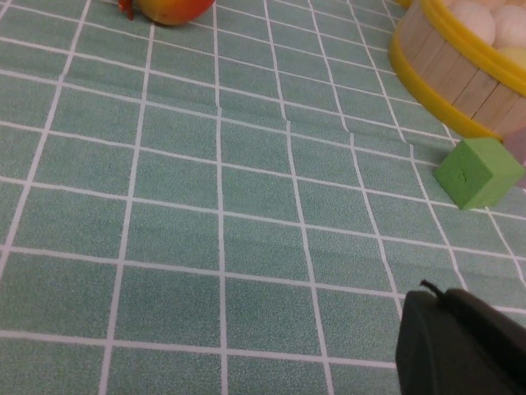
Quick check: width of the green cube?
Options: 0.097 m | 0.049 m
-> 0.049 m
which is nearer, the basket or the green cube
Options: the green cube | the basket
-> the green cube
